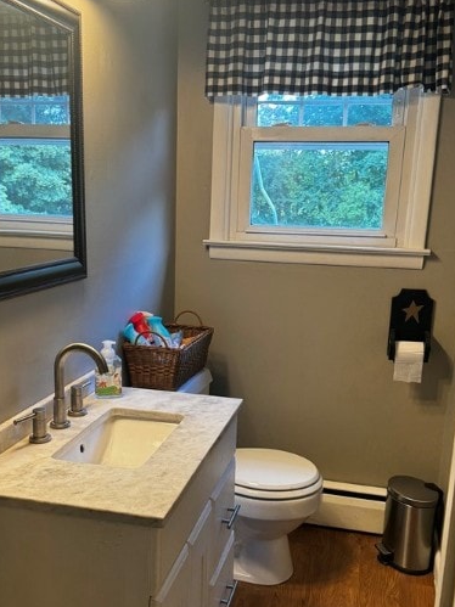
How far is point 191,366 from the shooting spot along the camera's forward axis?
255 centimetres

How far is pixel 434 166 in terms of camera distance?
2.70 meters

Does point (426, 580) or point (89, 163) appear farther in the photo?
point (426, 580)

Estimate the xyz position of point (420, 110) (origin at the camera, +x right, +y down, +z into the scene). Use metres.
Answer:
(0.78, -0.78, 2.70)

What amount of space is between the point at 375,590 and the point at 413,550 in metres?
0.25

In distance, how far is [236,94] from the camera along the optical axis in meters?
2.81

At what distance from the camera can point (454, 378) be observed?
8.89 feet

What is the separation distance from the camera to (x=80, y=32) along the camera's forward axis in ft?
6.50

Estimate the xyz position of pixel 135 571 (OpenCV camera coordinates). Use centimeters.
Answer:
(-20, 59, 138)

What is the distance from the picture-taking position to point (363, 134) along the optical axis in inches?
110

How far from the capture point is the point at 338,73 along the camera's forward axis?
2.68 metres

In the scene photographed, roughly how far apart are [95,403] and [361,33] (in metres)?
1.77

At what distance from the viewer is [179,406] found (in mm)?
2034

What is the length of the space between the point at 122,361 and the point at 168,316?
653 millimetres

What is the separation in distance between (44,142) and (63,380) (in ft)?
2.23

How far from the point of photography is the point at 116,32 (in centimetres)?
223

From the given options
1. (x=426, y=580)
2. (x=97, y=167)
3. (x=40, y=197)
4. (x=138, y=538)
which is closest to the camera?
(x=138, y=538)

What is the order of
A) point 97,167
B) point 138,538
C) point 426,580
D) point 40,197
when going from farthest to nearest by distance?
point 426,580 > point 97,167 > point 40,197 > point 138,538

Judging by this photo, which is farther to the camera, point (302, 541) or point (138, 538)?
point (302, 541)

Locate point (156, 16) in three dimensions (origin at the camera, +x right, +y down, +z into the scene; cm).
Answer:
(-28, -111, 259)

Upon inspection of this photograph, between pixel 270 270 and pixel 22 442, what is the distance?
1530 millimetres

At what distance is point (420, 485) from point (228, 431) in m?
1.16
